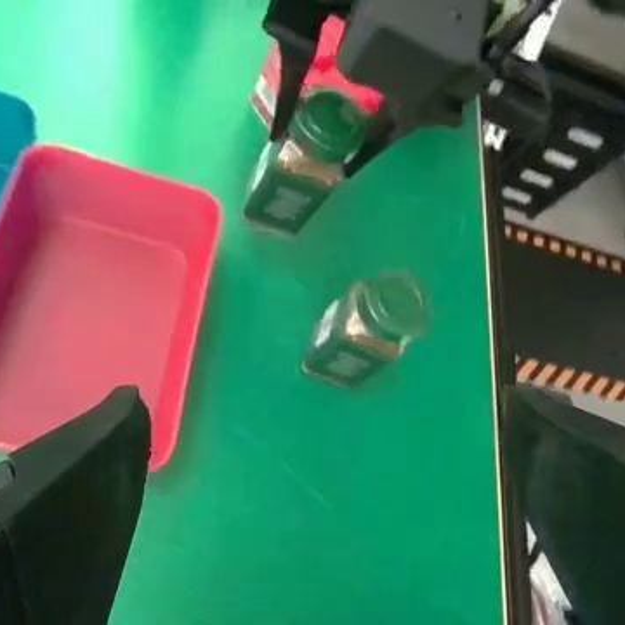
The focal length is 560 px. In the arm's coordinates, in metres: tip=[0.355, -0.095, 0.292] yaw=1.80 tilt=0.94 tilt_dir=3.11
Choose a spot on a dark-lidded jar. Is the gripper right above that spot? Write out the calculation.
Dark-lidded jar: pixel (299, 171)
Where the gripper would land: (137, 578)
Error right in the image ≈ 0.046 m
Error up in the image ≈ 0.199 m
Image right, in the arm's axes = (cos(yaw), sin(yaw)) = (cos(1.80), sin(1.80)) = (-0.227, 0.974)
Image up, in the arm's axes = (-sin(yaw), cos(yaw)) = (-0.974, -0.227)
Move = error right × image right + error up × image up = 0.046 × (-0.227, 0.974) + 0.199 × (-0.974, -0.227) = (-0.204, 0.000) m
New position = tip + move = (0.355, -0.095) + (-0.204, 0.000) = (0.151, -0.095) m
Length of the move = √((-0.204)² + 0.000²) = 0.204 m
Lined up (within 0.02 m)? 0.204 ≥ 0.02, so no
